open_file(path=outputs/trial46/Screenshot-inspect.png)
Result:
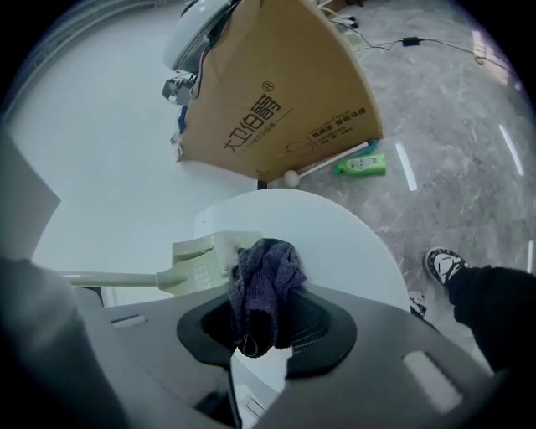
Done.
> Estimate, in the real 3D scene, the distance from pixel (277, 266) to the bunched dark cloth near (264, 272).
0.012 meters
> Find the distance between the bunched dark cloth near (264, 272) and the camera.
0.091 meters
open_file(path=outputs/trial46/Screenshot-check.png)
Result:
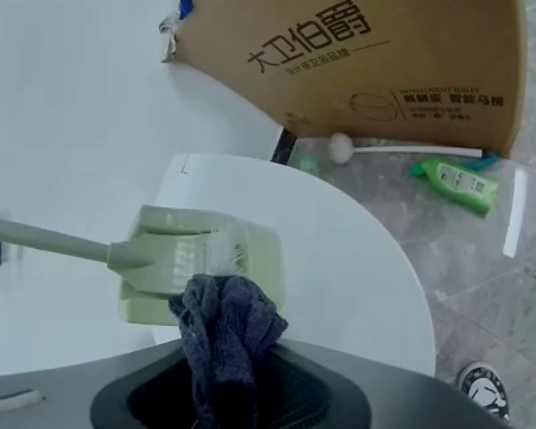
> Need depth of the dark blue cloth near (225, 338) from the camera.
0.077 meters
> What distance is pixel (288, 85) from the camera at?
0.567 meters
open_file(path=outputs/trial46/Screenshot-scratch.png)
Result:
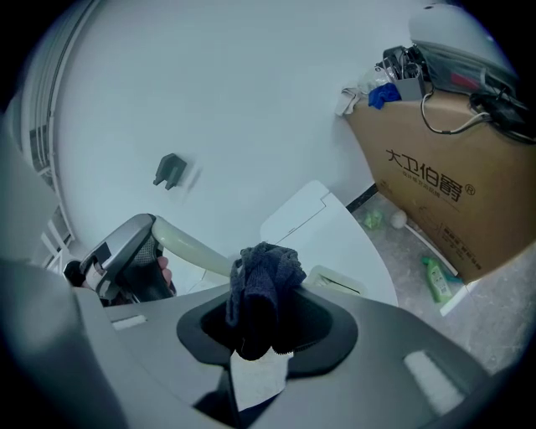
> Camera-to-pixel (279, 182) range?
0.697 meters
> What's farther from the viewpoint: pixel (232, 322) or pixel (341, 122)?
Pixel (341, 122)
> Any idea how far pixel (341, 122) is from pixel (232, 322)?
0.808 meters
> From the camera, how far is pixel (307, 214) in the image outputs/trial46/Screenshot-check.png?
0.164 meters
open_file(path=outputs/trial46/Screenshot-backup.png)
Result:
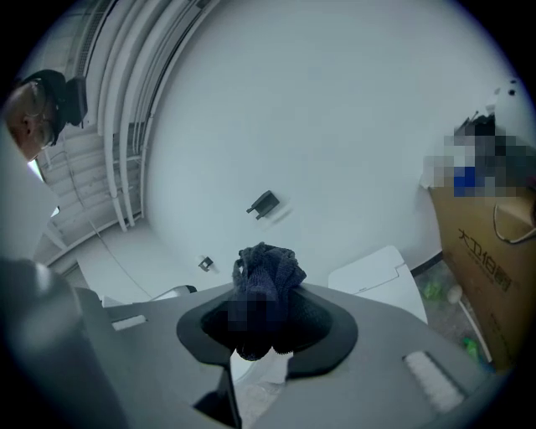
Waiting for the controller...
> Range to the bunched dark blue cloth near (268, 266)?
0.092 meters
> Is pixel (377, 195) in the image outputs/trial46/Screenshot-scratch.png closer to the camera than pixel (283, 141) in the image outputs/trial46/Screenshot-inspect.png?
Nope
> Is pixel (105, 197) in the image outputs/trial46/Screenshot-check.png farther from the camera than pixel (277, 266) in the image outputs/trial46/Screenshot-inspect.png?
Yep
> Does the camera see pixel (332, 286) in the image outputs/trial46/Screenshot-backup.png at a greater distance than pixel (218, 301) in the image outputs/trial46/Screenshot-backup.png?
Yep
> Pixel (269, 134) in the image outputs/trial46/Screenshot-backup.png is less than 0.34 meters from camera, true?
Nope
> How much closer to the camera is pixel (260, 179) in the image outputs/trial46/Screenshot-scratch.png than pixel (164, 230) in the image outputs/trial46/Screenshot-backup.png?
1.024 meters
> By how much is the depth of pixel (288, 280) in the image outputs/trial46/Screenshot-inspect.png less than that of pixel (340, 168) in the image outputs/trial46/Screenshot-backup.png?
0.469 meters
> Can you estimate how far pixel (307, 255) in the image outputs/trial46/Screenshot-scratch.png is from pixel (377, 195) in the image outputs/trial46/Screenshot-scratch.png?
0.811 meters
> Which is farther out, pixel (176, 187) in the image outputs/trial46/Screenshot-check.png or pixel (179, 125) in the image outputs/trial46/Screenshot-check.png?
Pixel (179, 125) in the image outputs/trial46/Screenshot-check.png
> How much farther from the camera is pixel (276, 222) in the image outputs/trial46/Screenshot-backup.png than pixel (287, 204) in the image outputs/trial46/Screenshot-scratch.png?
0.192 meters
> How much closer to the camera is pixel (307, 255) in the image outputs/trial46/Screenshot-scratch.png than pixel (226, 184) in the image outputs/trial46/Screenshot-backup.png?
0.458 meters
